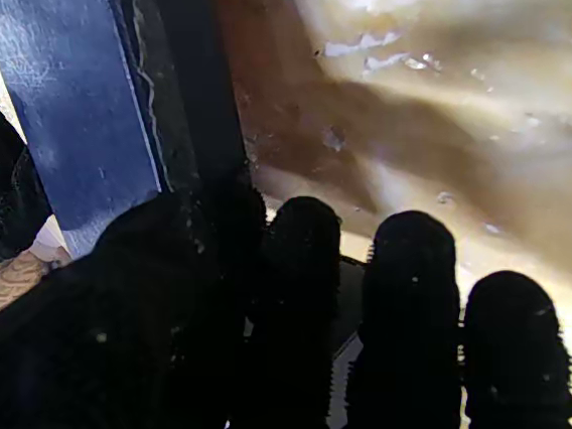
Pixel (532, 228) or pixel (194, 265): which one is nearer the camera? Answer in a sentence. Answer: Pixel (194, 265) is the nearer one.
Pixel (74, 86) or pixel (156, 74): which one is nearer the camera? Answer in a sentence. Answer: Pixel (156, 74) is the nearer one.
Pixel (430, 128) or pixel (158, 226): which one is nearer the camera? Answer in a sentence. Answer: Pixel (158, 226) is the nearer one.
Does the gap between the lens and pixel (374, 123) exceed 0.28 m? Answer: no
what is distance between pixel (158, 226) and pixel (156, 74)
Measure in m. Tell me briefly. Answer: 0.046 m
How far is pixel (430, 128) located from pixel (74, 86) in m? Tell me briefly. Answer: Around 0.094 m, point to point.
